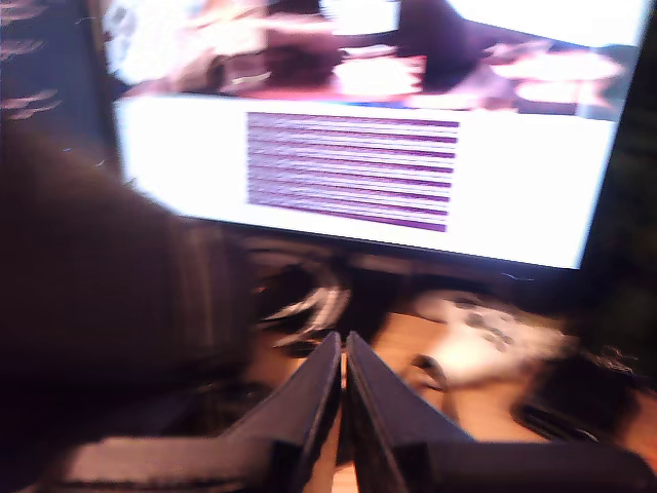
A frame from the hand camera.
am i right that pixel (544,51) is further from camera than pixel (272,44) no
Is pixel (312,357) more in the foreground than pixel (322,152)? yes
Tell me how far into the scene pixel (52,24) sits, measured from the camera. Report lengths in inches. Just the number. 21.4
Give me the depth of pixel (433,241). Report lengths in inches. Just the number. 19.8
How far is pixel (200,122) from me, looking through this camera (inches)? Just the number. 22.1
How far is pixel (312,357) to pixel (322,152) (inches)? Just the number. 16.8
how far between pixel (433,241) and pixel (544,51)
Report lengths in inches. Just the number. 8.1
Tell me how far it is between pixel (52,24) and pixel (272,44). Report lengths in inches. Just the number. 10.7
